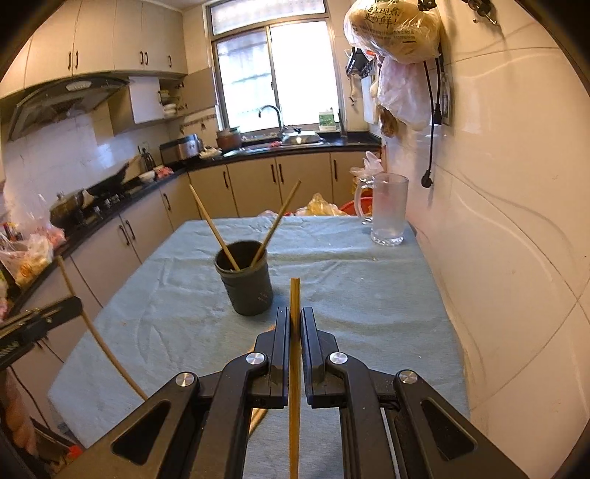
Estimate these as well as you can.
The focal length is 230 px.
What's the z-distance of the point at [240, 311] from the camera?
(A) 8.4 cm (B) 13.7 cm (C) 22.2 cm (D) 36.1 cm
D
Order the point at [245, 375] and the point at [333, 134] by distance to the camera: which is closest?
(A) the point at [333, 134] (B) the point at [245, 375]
B
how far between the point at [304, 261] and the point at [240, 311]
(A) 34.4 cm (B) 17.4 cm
B
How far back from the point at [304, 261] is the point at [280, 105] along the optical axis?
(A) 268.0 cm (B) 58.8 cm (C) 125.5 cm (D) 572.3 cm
C
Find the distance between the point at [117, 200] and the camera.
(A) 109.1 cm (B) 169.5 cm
A
